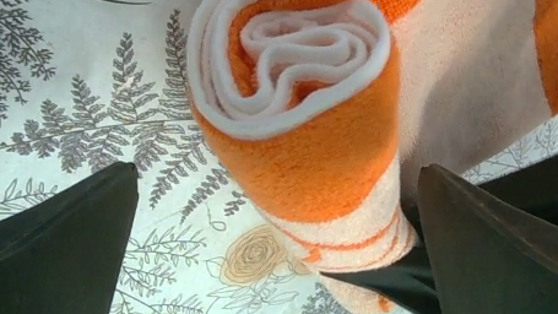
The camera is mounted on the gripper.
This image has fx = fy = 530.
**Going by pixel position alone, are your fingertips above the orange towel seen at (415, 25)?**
No.

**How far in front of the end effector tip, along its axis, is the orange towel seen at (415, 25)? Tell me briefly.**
79 mm in the pointing direction.

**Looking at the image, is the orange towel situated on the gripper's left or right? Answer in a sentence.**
It's right for the orange towel.

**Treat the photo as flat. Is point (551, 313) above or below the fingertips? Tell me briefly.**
In the photo, point (551, 313) is below the fingertips.

